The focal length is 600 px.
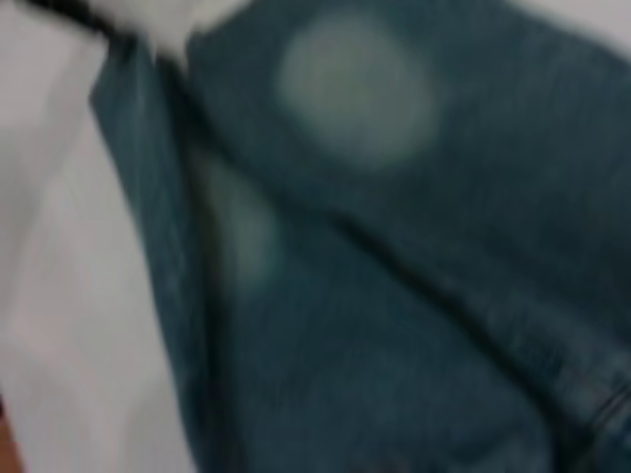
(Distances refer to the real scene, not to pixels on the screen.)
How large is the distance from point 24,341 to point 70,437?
3.37 inches

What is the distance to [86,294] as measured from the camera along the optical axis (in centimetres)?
42.7

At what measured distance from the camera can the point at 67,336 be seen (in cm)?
41.8

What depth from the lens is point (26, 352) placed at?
0.43m

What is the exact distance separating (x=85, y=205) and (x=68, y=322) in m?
0.10

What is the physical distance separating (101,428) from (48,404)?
49mm

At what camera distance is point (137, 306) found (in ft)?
1.32

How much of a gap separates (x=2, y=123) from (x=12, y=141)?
30 millimetres

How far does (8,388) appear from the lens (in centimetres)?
42.4

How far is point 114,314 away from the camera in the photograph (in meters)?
0.41

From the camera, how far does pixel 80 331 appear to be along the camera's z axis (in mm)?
415

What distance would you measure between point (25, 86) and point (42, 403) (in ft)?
1.02

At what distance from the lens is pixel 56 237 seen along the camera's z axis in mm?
468

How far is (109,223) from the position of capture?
0.45m

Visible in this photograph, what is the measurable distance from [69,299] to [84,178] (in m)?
0.11

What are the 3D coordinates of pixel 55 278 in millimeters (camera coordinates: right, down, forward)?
(-198, 30, 447)

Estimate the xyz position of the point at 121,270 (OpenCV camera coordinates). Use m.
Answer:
(-0.141, 0.023, 0.423)

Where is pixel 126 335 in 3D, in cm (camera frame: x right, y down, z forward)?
(-12.9, 6.5, 39.7)
